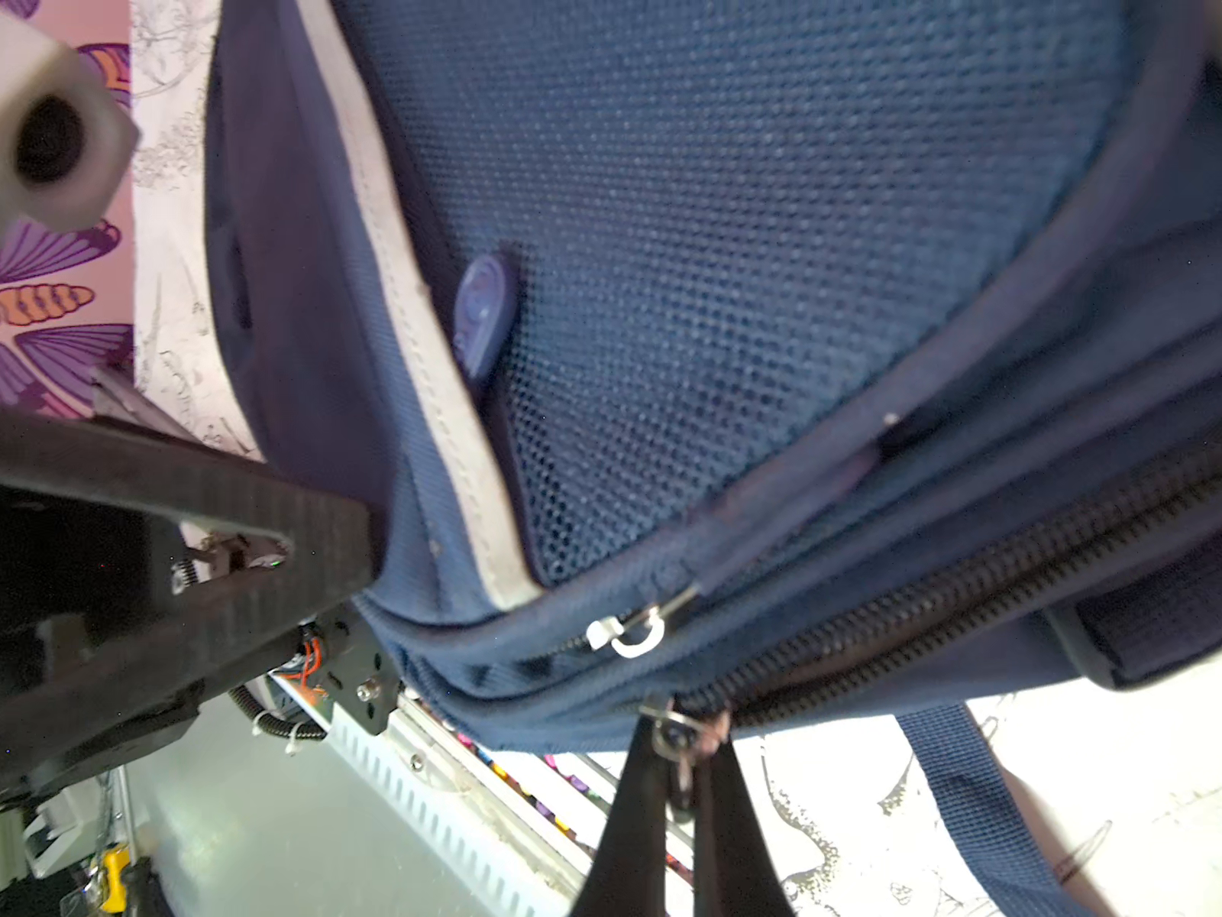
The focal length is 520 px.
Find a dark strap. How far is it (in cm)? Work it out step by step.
Pixel: (987, 829)
Endpoints: (954, 841), (1014, 804)
Span in pixels = sqrt((1014 - 954)^2 + (841 - 804)^2) = 70 px
True span: about 2.4 cm
Depth = focal length * true span / span in pixels = 520 * 2.4 / 70 = 17.8 cm
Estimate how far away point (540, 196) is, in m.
0.091
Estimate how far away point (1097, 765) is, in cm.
16.0
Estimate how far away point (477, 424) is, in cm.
8.8
